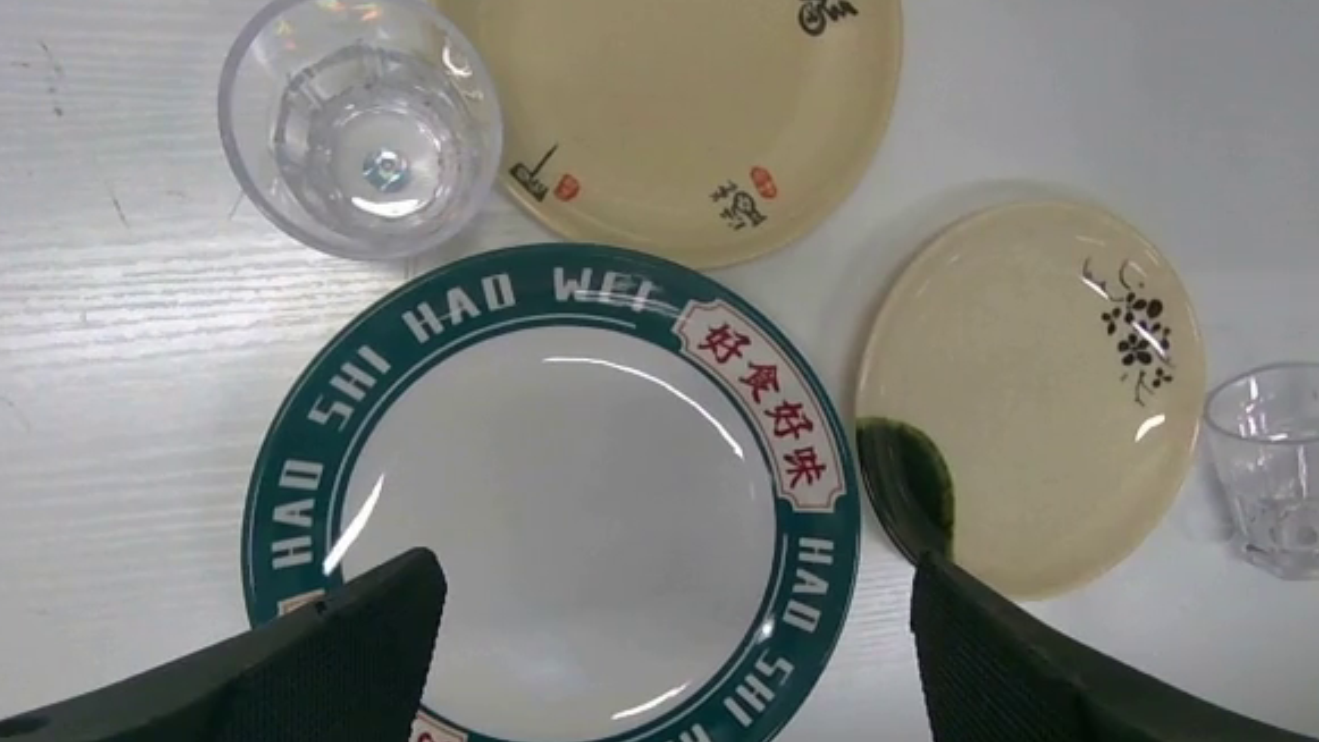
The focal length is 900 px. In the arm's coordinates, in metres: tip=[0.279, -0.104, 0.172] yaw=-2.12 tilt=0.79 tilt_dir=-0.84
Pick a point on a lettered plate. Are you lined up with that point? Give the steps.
Lettered plate: at (614, 454)
Where the gripper would land if it went straight down: (561, 450)
Error right in the image ≈ 0.018 m
Error up in the image ≈ -0.002 m
Image right, in the arm's axes = (cos(yaw), sin(yaw)) = (cos(-2.12), sin(-2.12)) = (-0.522, -0.853)
Image up, in the arm's axes = (-sin(yaw), cos(yaw)) = (0.853, -0.522)
Move = error right × image right + error up × image up = 0.018 × (-0.522, -0.853) + (-0.002) × (0.853, -0.522) = (-0.011, -0.014) m
Goal = tip + move = (0.279, -0.104) + (-0.011, -0.014) = (0.268, -0.118) m
Length of the move = √((-0.011)² + (-0.014)²) = 0.018 m
Lined up (within 0.02 m)? 0.018 < 0.02, so yes
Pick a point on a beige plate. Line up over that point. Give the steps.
Beige plate: at (1034, 359)
Where the gripper would land if it went straight down: (561, 450)
Error right in the image ≈ 0.184 m
Error up in the image ≈ 0.031 m
Image right, in the arm's axes = (cos(yaw), sin(yaw)) = (cos(-2.12), sin(-2.12)) = (-0.522, -0.853)
Image up, in the arm's axes = (-sin(yaw), cos(yaw)) = (0.853, -0.522)
Move = error right × image right + error up × image up = 0.184 × (-0.522, -0.853) + 0.031 × (0.853, -0.522) = (-0.070, -0.173) m
Goal = tip + move = (0.279, -0.104) + (-0.070, -0.173) = (0.209, -0.277) m
Length of the move = √((-0.070)² + (-0.173)²) = 0.187 m
Lined up already (within 0.02 m)? 0.187 ≥ 0.02, so no
